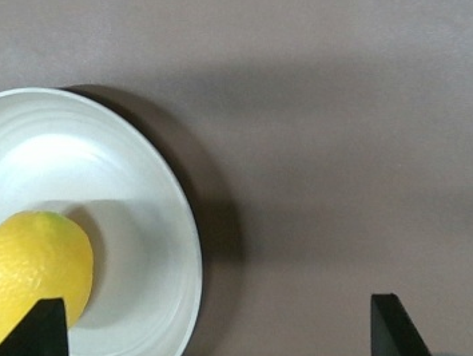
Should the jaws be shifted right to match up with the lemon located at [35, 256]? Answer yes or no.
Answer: No.
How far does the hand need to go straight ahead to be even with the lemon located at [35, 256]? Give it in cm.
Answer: 11.0 cm forward.
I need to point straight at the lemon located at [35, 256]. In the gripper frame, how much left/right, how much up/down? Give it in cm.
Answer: 10.5 cm left and 2.9 cm down.
